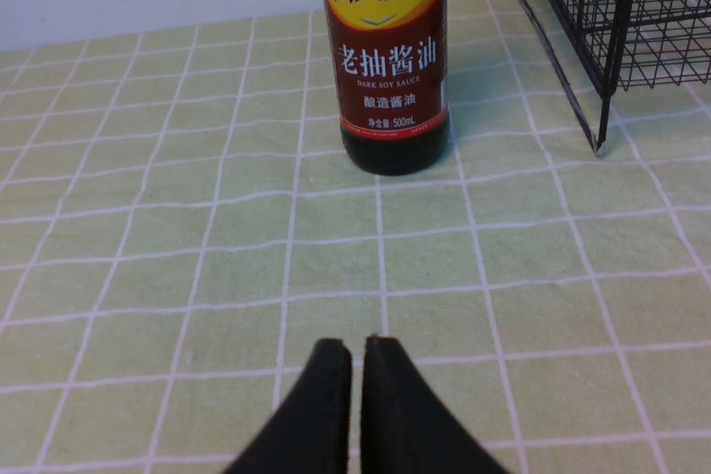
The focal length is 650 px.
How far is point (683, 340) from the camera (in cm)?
27.2
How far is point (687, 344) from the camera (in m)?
0.27
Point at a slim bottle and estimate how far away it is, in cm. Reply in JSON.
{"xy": [390, 66], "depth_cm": 31.5}
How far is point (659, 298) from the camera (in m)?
0.29
